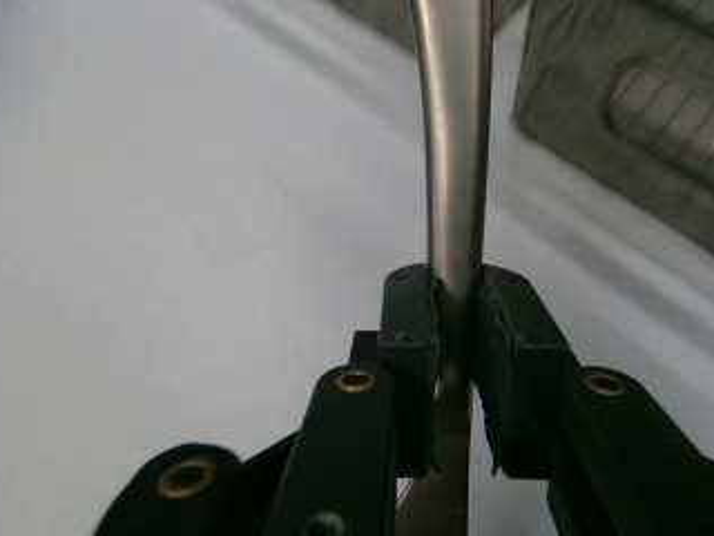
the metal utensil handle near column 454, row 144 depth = 78 mm
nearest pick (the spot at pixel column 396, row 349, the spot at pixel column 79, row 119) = the spot at pixel column 396, row 349
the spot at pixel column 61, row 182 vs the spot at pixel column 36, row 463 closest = the spot at pixel column 36, row 463
